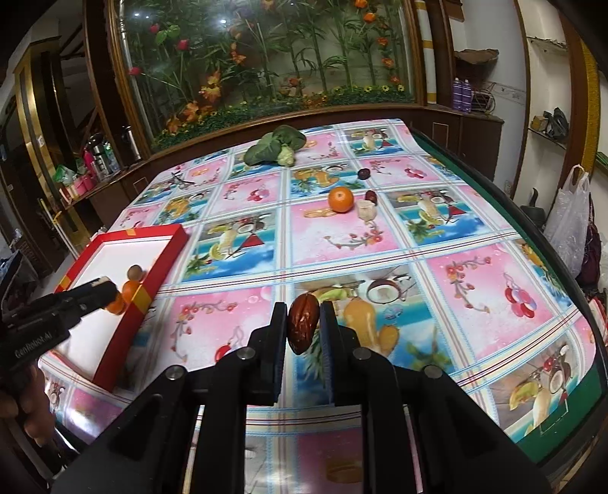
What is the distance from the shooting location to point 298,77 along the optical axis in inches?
40.85

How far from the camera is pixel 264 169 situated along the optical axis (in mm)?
475

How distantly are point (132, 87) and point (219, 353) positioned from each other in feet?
5.329

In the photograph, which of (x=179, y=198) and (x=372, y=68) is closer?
(x=179, y=198)

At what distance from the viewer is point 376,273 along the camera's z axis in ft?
0.723

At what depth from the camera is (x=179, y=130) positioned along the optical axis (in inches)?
44.82

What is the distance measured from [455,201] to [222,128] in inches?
49.55

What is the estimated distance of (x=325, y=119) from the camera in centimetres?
111.1

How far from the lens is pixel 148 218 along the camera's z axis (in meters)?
0.421

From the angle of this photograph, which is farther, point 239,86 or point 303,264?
point 239,86

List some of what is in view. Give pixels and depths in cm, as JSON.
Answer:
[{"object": "pale chunk", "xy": [366, 210], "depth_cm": 27.7}, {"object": "fruit-print cloth", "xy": [342, 243], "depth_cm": 26.1}, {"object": "brown date", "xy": [301, 327], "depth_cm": 10.7}, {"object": "red-rimmed white tray", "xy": [151, 272], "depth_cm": 24.1}, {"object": "leafy green vegetable", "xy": [275, 150], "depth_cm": 44.5}]

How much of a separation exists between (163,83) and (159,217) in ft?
3.936

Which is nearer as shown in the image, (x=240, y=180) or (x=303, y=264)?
(x=303, y=264)

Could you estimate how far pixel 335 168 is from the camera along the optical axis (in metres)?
0.420

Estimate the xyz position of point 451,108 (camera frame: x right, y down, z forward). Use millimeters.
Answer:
(903, -853, 996)

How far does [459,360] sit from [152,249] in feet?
1.329

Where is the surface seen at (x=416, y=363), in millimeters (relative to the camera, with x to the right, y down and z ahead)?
(85, 84, 144)

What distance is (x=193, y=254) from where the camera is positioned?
0.966ft
